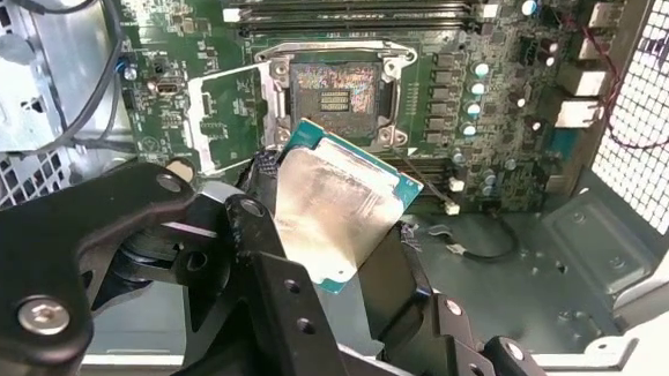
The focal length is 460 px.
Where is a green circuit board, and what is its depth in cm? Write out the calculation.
Pixel: (429, 66)
Opposite edges: (124, 88), (562, 88)
Span in the image = 562 - 124 = 438 px
Physical span ~ 28.6 cm
Depth = focal length * physical span / span in the image = 460 * 28.6 / 438 = 30.0 cm
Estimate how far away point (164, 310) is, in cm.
27.6
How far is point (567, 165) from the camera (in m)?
0.31
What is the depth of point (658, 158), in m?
0.23
